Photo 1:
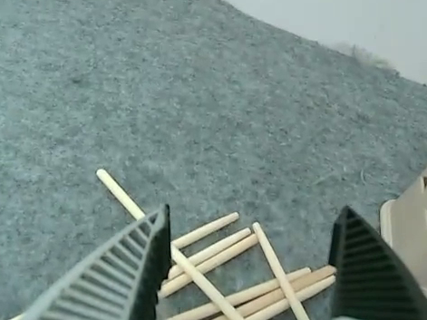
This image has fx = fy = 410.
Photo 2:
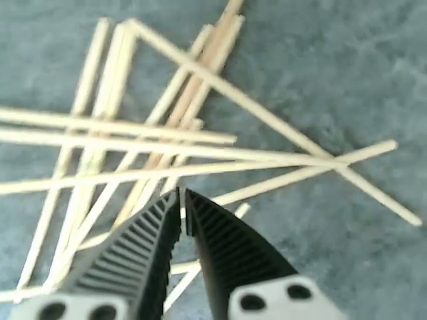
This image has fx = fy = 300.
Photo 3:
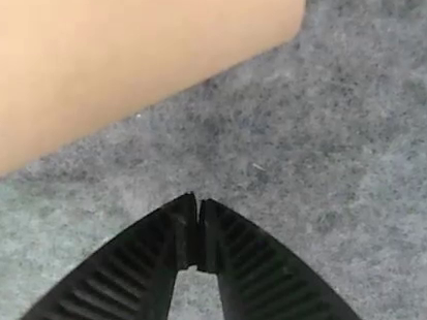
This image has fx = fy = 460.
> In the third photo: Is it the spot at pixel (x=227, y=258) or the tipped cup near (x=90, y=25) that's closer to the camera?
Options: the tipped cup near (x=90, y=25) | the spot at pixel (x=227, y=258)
the tipped cup near (x=90, y=25)
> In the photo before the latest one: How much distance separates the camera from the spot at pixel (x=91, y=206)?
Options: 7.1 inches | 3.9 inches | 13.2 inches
7.1 inches
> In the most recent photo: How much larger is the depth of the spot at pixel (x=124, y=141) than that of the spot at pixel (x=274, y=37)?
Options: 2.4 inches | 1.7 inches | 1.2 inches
1.7 inches
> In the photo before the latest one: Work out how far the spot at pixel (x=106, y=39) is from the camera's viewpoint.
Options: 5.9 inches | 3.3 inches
5.9 inches
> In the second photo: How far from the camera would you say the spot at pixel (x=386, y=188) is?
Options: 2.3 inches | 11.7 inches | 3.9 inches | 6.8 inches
6.8 inches
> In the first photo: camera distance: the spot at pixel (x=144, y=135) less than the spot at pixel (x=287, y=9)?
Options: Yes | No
Yes
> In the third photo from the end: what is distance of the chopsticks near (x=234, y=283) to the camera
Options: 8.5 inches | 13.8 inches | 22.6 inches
8.5 inches
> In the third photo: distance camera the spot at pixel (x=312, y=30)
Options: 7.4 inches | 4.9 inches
4.9 inches
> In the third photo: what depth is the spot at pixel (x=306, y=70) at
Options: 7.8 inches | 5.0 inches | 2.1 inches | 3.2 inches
5.0 inches
